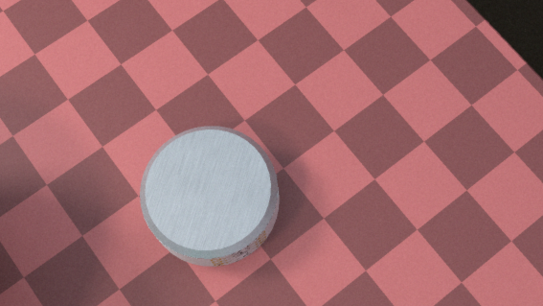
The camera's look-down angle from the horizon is 71°.
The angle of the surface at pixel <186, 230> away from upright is 90°.
